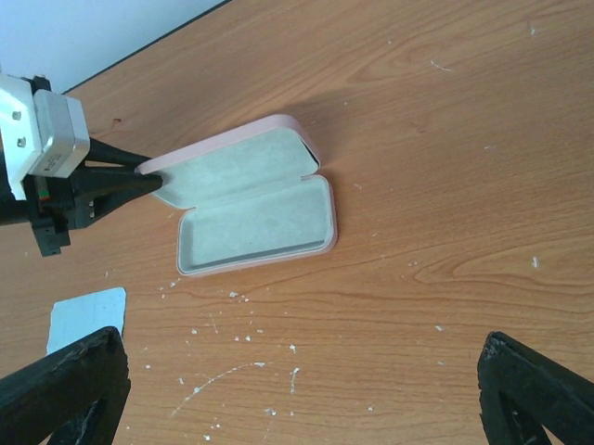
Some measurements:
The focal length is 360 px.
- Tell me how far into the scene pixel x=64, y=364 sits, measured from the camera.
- 72 mm or so.
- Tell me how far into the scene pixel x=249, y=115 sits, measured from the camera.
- 396 mm or so.
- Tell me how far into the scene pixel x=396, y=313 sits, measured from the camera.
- 265 mm or so.
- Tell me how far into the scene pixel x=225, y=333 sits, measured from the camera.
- 332 mm or so.
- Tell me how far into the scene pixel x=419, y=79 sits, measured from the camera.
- 309 mm or so.
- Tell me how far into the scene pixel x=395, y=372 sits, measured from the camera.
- 254 mm or so.
